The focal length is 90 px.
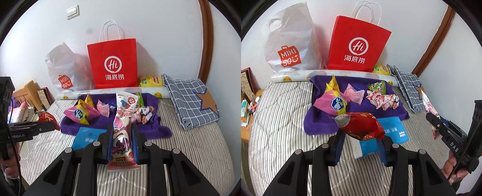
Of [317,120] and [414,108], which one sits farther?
[414,108]

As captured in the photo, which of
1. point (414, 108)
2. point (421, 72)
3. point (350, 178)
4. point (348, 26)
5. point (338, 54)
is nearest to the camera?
point (350, 178)

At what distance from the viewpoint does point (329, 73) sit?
334mm

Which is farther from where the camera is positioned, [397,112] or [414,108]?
[414,108]

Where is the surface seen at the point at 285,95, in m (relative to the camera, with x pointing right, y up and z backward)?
(-0.270, 0.035, -0.254)

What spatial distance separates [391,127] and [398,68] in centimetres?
55.8

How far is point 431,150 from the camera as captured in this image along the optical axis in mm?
296

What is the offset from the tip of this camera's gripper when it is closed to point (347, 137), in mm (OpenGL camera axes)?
(-33, -56, -112)

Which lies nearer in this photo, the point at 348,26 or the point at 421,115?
the point at 348,26

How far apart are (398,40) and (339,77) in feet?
1.415

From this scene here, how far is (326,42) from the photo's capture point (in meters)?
0.359

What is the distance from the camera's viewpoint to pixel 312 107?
0.222 m

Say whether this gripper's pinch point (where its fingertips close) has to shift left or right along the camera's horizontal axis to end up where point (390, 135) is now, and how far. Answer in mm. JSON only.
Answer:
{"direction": "right", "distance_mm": 79}

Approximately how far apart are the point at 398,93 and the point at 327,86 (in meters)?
0.389

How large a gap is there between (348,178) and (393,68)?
636 millimetres

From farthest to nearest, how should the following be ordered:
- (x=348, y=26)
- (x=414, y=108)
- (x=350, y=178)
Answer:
1. (x=414, y=108)
2. (x=348, y=26)
3. (x=350, y=178)

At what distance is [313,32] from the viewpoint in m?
0.224

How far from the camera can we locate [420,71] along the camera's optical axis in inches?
24.57

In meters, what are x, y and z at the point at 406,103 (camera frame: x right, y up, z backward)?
(0.244, 0.009, -0.448)

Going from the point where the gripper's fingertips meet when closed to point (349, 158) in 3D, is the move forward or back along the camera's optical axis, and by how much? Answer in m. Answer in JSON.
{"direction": "forward", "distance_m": 0.076}

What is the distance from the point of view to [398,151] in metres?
0.064

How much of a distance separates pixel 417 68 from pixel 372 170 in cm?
78.7

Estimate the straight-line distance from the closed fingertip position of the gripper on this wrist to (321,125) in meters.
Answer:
0.120

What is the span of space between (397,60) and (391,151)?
65.2 cm

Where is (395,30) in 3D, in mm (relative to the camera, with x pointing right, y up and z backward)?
(199, 421, -370)

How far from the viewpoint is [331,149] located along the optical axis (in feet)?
0.237

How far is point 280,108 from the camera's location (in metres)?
0.221
